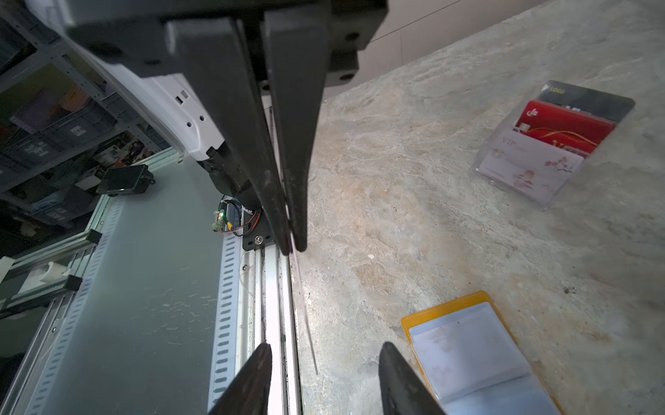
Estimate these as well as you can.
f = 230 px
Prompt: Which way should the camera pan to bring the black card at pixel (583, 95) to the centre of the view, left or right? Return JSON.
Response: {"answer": "right"}

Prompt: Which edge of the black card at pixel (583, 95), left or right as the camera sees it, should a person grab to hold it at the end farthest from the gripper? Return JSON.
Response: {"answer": "right"}

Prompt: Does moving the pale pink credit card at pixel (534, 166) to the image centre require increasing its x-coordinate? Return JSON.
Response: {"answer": "no"}

